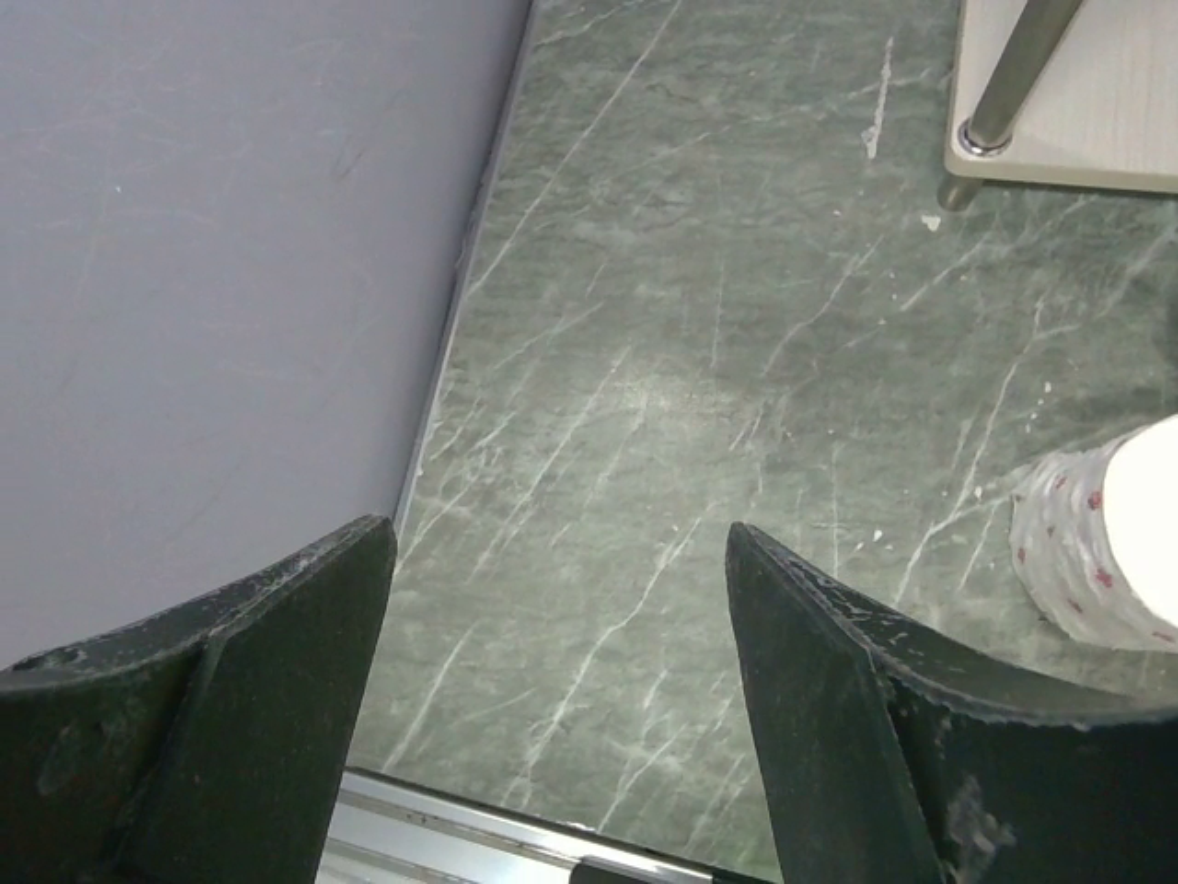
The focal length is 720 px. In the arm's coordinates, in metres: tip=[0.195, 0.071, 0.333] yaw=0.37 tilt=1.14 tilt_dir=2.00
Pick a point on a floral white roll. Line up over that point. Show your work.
Floral white roll: at (1094, 529)
Spot straight below the gripper: (672, 608)
Error right in the picture ≈ 0.204 m
Error up in the picture ≈ 0.029 m
Picture right, in the arm's axes = (cos(yaw), sin(yaw)) = (cos(0.37), sin(0.37)) = (0.932, 0.362)
Picture up, in the arm's axes = (-sin(yaw), cos(yaw)) = (-0.362, 0.932)
Move = error right * picture right + error up * picture up = 0.204 * (0.932, 0.362) + 0.029 * (-0.362, 0.932) = (0.180, 0.101) m
Goal = tip + move = (0.195, 0.071) + (0.180, 0.101) = (0.375, 0.172) m
Length of the move = sqrt(0.180^2 + 0.101^2) = 0.206 m
Lined up before moving (within 0.02 m)? 0.206 >= 0.02, so no
